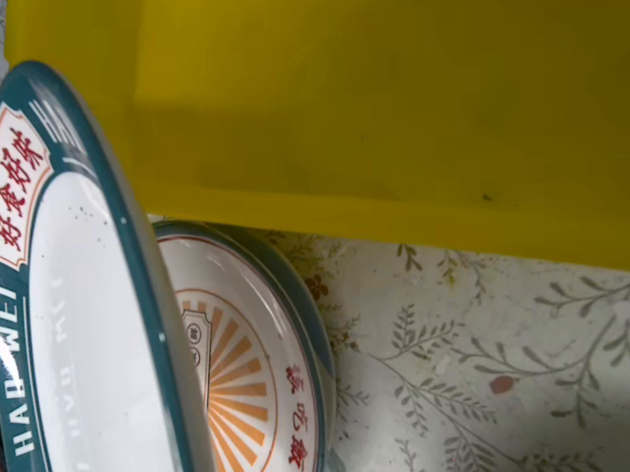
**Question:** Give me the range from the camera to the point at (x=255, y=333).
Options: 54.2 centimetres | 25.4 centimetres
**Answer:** 25.4 centimetres

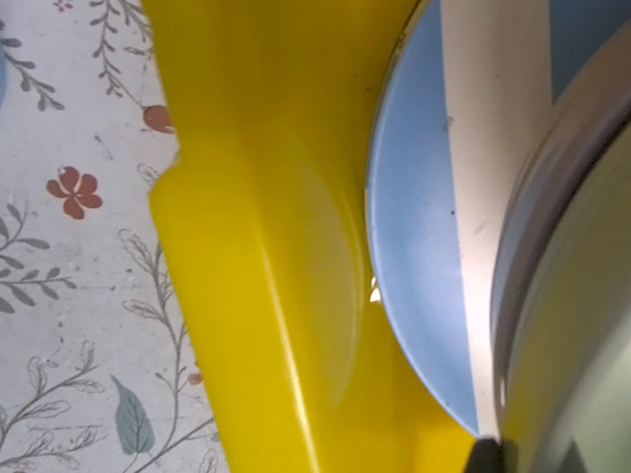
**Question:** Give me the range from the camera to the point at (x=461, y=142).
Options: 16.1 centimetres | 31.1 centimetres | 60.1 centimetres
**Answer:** 16.1 centimetres

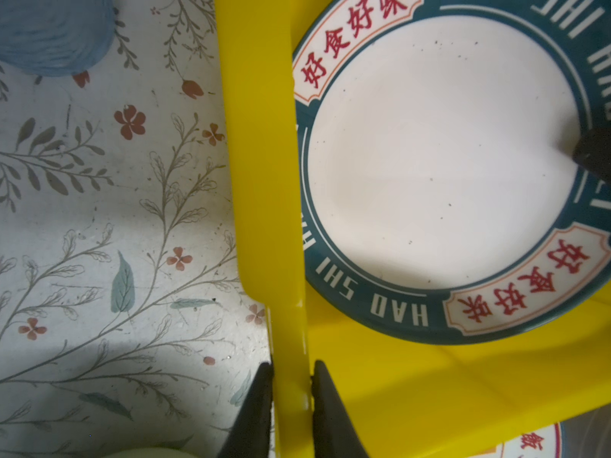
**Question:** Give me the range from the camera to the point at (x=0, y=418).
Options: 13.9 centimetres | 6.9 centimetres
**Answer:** 13.9 centimetres

